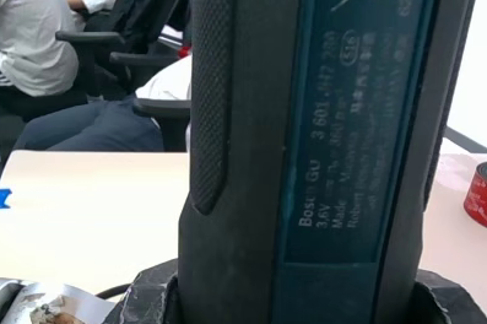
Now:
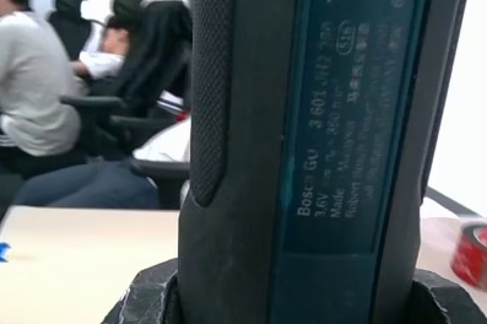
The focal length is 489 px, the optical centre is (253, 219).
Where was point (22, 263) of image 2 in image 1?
[26, 209]
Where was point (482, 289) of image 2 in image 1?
out of view
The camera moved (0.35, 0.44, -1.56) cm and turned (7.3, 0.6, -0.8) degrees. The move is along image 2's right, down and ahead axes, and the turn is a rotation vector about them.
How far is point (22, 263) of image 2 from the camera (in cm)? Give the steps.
Match in image 1: (26, 209)
Lens distortion: small
With the camera's turn undone = (26, 209) rotated by (-7.3, -0.6, 0.8) degrees = (18, 268)
Disparity in y = 268 - 263 = 5 px, too small to triangulate
Depth by eye ≈ 48.6 cm
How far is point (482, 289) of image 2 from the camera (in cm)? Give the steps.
Match in image 1: out of view, so can't triangulate
Depth by eye ≈ 55.5 cm
